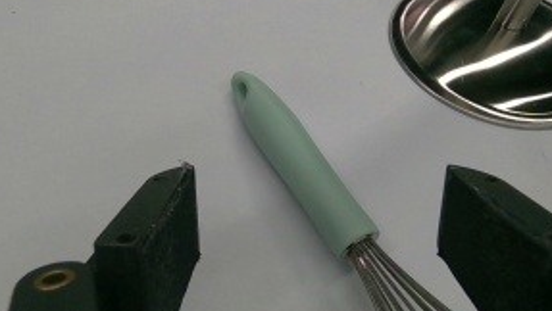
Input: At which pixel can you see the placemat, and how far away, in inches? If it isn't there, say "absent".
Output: absent
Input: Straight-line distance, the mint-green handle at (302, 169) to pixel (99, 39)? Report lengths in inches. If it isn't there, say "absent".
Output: About 6.9 inches.
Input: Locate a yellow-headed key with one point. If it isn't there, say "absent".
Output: absent
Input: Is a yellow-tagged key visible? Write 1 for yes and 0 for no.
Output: 0
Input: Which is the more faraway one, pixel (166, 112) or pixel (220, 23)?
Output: Pixel (220, 23).
